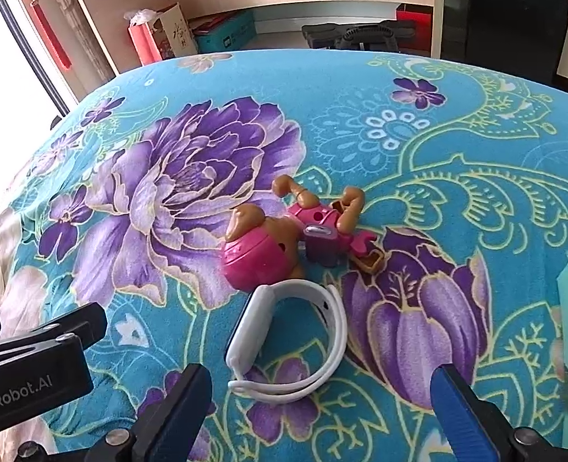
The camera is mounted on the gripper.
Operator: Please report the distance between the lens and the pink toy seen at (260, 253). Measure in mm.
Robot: roughly 149 millimetres
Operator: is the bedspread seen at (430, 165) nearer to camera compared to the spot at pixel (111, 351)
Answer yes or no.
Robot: no
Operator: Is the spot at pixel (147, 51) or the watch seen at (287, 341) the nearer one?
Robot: the watch seen at (287, 341)
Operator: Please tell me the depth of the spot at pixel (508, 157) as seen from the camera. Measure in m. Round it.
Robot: roughly 0.19 metres
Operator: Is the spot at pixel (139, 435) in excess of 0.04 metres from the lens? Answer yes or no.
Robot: yes
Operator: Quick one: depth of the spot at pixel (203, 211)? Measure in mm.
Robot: roughly 219 millimetres
